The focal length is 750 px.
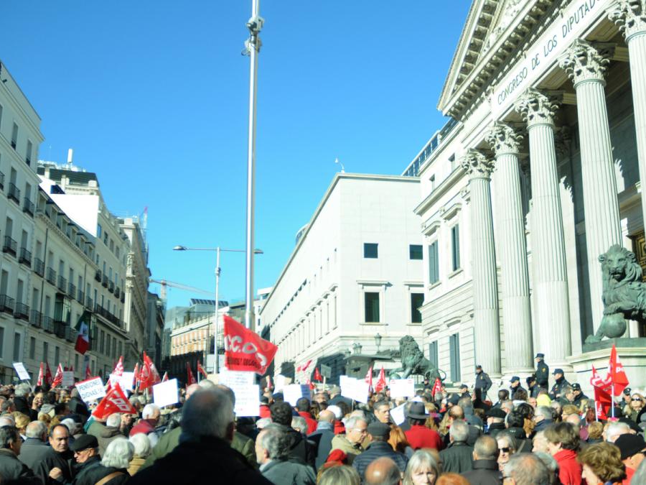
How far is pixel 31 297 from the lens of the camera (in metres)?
46.0

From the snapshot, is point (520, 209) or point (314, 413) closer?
point (314, 413)

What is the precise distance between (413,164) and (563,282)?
143 feet

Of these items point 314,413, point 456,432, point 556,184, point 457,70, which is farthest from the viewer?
point 457,70

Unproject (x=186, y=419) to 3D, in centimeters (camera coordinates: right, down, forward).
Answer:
(-63, 82, 348)

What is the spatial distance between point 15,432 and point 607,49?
68.2ft

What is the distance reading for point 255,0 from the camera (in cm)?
1730

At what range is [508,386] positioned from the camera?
82.3 ft

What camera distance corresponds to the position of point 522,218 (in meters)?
27.4

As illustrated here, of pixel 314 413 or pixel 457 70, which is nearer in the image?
pixel 314 413

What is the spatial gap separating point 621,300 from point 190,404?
569 inches

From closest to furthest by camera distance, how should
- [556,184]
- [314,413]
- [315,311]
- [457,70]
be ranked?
[314,413]
[556,184]
[457,70]
[315,311]

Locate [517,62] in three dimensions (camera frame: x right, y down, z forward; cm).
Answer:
(692, -642, 2663)

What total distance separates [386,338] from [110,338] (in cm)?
3002

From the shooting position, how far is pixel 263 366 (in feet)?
39.5

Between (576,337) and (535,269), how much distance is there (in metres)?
3.86

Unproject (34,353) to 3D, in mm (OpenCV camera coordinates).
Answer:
(-17627, 6766, 46352)

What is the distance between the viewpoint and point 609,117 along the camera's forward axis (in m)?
26.5

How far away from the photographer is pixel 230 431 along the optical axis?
11.6 ft

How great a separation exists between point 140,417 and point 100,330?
2192 inches

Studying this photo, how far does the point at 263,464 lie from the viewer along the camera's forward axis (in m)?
6.02

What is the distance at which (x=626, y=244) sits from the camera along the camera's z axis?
24.7 metres

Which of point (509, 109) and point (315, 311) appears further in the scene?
point (315, 311)
